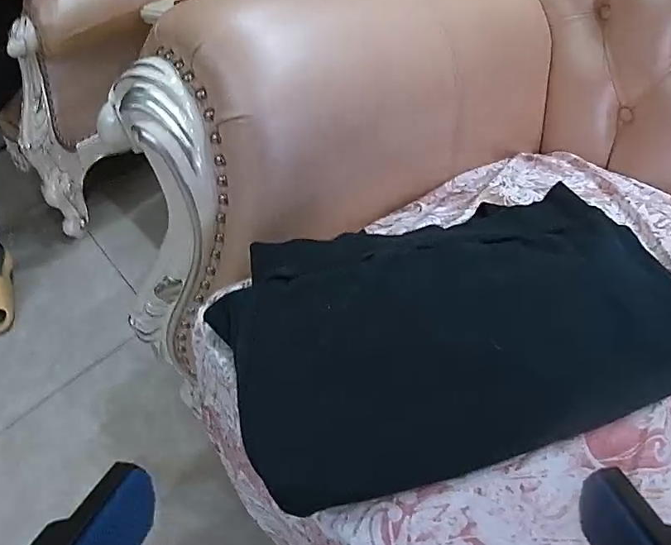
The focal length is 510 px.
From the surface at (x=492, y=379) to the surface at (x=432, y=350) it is 4.1 cm.
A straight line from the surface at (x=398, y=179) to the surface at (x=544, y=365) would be 28.7 cm long.
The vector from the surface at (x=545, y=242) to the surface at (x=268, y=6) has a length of 30.8 cm.
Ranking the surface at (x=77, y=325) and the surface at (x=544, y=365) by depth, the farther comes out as the surface at (x=77, y=325).
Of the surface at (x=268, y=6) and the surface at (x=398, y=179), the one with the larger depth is the surface at (x=398, y=179).
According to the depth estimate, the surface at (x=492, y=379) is 28.9 cm from the camera.
